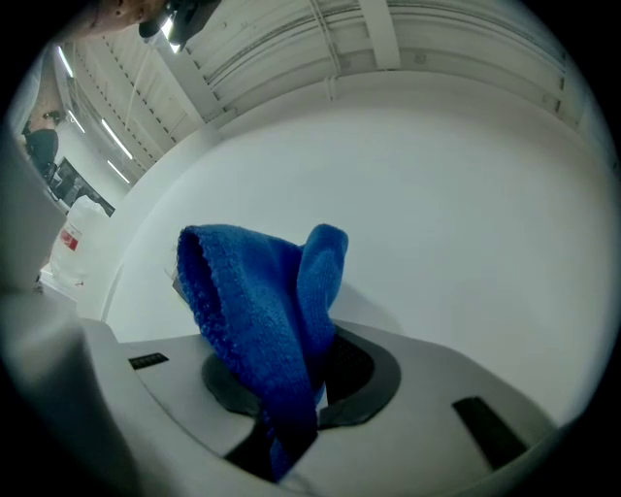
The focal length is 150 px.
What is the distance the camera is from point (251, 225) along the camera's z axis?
20.5cm

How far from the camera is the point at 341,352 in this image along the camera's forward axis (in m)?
0.069

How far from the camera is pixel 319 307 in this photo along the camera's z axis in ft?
0.249

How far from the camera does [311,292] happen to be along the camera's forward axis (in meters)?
0.078

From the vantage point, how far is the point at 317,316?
7.4 cm

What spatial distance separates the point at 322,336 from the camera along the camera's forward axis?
7.3 cm

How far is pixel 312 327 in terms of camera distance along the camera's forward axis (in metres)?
0.073
